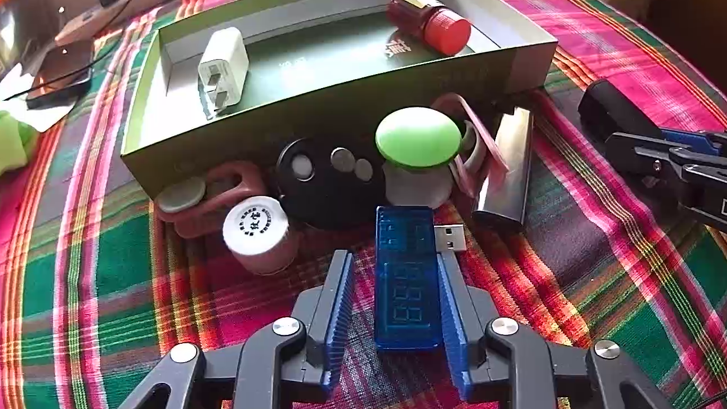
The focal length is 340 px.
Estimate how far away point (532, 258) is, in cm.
13.1
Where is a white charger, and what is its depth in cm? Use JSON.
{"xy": [223, 66], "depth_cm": 16.7}
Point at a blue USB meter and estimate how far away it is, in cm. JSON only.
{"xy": [405, 278], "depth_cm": 11.2}
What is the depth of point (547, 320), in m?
0.114
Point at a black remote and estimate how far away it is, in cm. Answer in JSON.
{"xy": [325, 178], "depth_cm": 13.2}
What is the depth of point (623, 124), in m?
0.155
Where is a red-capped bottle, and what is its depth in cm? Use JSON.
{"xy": [429, 20], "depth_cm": 20.4}
